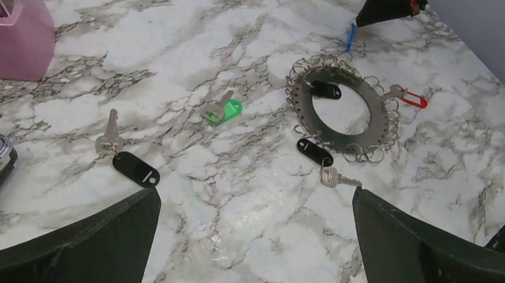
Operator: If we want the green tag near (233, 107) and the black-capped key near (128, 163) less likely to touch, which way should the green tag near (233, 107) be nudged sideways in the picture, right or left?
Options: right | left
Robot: right
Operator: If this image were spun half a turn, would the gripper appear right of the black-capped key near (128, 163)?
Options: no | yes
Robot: no
